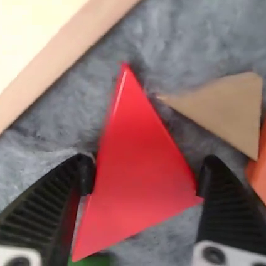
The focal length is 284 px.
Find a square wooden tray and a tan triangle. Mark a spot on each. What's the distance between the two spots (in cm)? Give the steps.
Square wooden tray: pixel (37, 71), depth ~ 9.2 cm
Tan triangle: pixel (222, 112), depth ~ 10.0 cm
Difference across the image ~ 6.4 cm
Depth difference = 10.0 - 9.2 = 0.8 cm
Total distance = sqrt(difference across the image**2 + depth difference**2) = sqrt(6.4**2 + 0.8**2) = 6.4 cm
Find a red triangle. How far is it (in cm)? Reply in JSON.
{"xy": [134, 172], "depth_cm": 11.1}
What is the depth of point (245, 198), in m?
0.09
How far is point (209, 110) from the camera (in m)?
0.10
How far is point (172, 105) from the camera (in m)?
0.10
